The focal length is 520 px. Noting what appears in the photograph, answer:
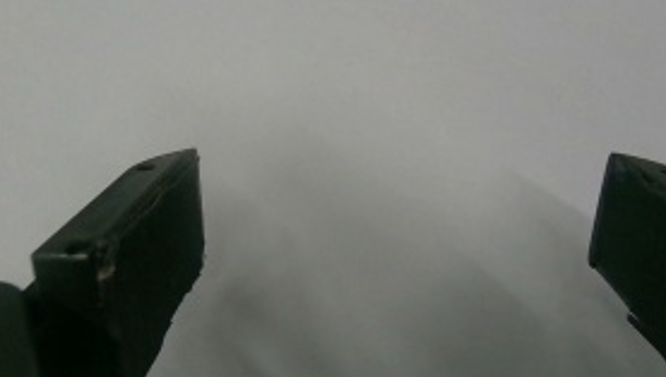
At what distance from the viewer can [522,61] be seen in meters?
0.179

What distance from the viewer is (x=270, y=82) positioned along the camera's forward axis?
0.548ft

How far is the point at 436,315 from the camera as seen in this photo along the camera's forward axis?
13.4 cm

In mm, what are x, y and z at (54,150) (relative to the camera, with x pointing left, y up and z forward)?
(78, 11, 147)

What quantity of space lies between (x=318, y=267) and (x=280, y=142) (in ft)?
0.133

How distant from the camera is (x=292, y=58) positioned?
0.566 feet

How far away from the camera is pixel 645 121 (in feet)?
0.553

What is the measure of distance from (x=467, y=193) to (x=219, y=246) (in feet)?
0.233

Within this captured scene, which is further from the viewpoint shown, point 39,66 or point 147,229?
point 39,66

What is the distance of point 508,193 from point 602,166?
0.110ft

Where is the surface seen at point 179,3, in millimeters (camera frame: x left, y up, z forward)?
(54, 65, 181)

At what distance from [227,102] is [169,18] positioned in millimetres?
42

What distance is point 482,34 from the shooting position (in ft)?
0.605

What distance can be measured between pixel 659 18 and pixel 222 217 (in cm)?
18.2

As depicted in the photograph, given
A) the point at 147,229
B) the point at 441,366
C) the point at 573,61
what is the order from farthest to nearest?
1. the point at 573,61
2. the point at 441,366
3. the point at 147,229

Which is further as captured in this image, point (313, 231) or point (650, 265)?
point (313, 231)

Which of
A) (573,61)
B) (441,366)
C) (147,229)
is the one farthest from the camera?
(573,61)

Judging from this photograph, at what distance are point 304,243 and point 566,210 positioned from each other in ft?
0.250

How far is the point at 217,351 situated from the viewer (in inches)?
4.99

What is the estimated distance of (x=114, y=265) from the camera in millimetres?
68

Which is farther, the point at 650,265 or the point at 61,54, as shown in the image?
the point at 61,54

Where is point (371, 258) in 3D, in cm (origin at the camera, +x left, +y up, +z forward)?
(-1.0, -1.8, 14.0)

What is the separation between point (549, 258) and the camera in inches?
5.61
